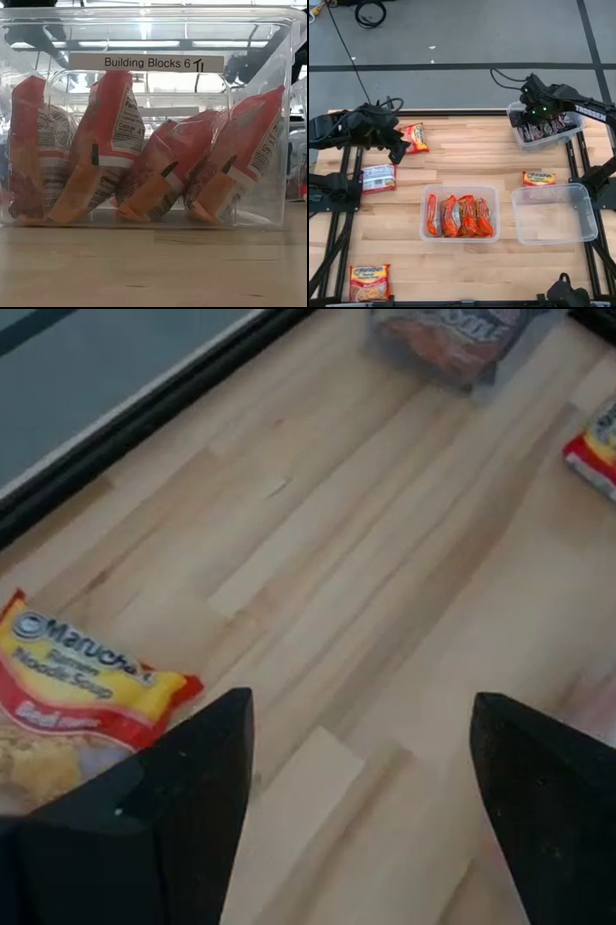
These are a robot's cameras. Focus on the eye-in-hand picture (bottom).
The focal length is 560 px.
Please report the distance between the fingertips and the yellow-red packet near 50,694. 0.273 m
